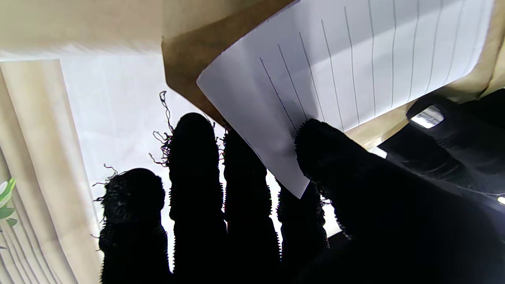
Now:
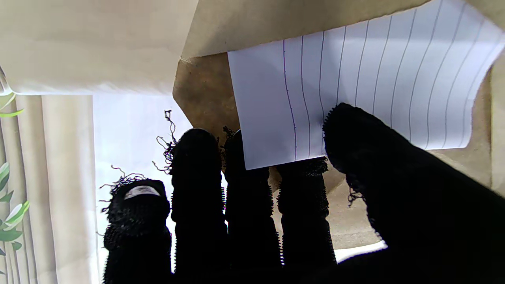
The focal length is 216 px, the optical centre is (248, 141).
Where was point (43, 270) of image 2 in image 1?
[45, 240]
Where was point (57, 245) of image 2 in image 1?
[55, 217]
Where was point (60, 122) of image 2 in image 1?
[28, 92]
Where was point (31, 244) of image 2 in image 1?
[27, 218]
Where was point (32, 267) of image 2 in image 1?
[34, 239]
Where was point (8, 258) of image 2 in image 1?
[6, 234]
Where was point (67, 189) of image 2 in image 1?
[53, 162]
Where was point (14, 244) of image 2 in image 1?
[8, 220]
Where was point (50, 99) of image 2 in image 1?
[11, 67]
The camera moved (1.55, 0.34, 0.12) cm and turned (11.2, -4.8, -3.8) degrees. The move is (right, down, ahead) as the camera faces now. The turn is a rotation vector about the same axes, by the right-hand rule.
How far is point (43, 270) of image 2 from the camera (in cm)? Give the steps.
Same point in image 1: (45, 240)
Lens distortion: too large to triangulate
Depth by eye ~ 43.0 cm
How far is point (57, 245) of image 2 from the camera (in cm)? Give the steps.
Same point in image 1: (55, 217)
Lens distortion: small
With the camera's turn undone = (55, 217) rotated by (-11.2, 4.8, 3.8) degrees = (65, 248)
Shift in x = 65 - 57 = 8 px, too small to triangulate
Depth by eye ~ 42.9 cm
